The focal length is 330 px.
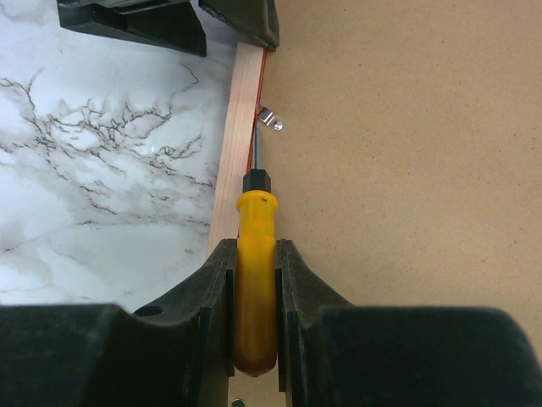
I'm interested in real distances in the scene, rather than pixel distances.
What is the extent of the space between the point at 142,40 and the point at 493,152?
0.652ft

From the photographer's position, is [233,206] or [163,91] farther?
[163,91]

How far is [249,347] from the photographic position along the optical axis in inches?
3.96

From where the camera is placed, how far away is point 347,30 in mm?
195

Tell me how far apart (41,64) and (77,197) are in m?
0.09

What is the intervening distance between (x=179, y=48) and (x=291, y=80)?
0.07 metres

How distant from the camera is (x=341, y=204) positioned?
18.7cm

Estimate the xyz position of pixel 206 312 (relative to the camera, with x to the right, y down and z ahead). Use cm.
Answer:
(-1.5, 2.4, 7.3)

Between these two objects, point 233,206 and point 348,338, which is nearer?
point 348,338

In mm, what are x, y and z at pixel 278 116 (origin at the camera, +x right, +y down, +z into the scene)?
(3, -52, 194)

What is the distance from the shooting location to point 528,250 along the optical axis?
0.594ft

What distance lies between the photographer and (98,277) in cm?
20.0

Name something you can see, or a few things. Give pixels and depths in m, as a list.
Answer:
- yellow-handled screwdriver (256, 225): 0.135 m
- backing board (406, 170): 0.187 m
- metal clip (269, 119): 0.194 m

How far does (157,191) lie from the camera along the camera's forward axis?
0.20 m

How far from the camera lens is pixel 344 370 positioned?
3.0 centimetres

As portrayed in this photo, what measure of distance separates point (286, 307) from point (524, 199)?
6.92 inches

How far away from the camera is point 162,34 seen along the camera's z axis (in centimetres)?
17.1

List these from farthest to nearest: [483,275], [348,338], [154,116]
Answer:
[154,116]
[483,275]
[348,338]
